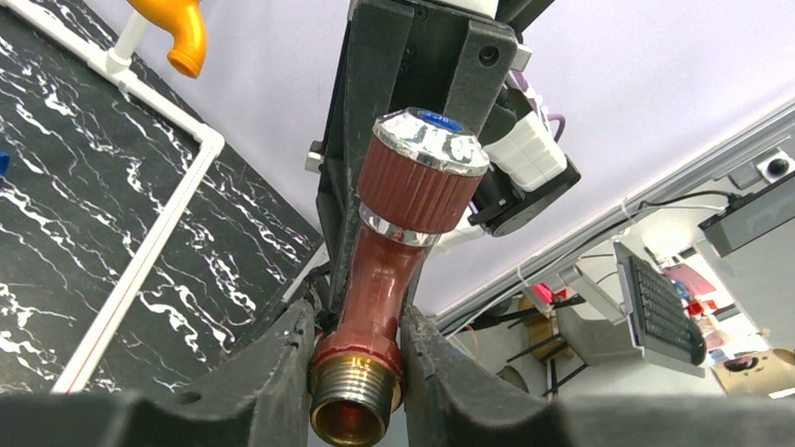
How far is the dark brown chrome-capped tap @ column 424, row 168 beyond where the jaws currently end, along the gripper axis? 16 mm.
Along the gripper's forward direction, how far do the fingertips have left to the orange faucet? 186 mm.
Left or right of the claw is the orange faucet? Left.
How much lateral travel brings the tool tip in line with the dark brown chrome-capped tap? 18 mm right.
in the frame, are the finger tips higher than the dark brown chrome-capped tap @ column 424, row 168 No.
